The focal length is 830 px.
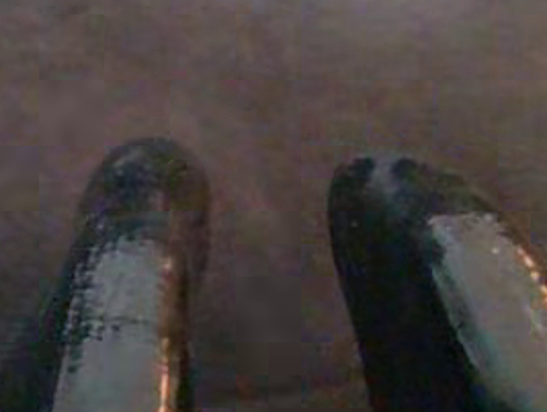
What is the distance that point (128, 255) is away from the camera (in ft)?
0.227

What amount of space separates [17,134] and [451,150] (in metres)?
0.147

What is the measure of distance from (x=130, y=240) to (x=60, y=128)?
195 millimetres

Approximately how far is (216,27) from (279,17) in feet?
0.083

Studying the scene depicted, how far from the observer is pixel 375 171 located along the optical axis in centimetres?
9.3

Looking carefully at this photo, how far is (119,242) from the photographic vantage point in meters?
0.071

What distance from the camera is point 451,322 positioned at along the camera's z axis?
6.6 centimetres

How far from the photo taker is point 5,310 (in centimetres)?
23.8

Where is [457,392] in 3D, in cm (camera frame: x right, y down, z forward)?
(1.3, 1.4, 6.4)

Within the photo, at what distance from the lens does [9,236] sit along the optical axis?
241mm

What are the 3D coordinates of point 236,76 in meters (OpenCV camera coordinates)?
(-0.013, -0.044, 0.282)

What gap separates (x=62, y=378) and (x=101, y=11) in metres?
0.247

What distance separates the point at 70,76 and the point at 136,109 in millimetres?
25

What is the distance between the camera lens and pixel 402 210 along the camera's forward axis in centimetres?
7.9

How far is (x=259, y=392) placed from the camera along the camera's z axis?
26.5 cm

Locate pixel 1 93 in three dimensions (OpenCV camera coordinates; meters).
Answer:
(-0.089, -0.037, 0.258)

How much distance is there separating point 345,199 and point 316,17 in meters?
0.221

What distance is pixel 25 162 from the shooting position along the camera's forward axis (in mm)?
249
